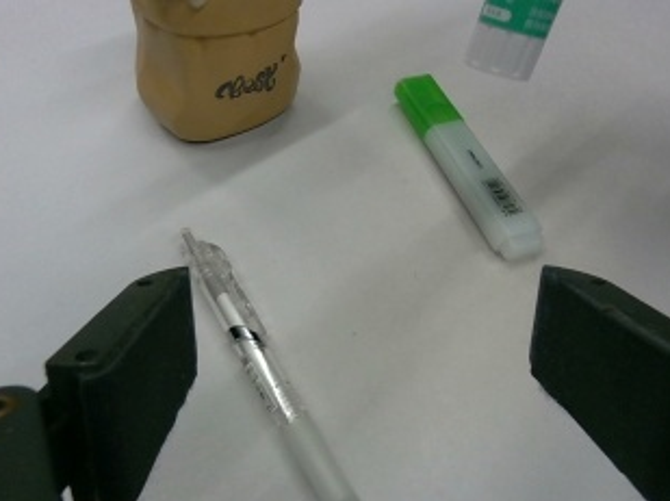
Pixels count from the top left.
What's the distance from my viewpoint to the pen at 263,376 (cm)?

17.2 centimetres

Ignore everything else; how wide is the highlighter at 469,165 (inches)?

0.9 inches

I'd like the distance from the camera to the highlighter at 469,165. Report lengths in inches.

9.1 inches

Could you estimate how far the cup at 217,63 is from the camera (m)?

0.205 metres

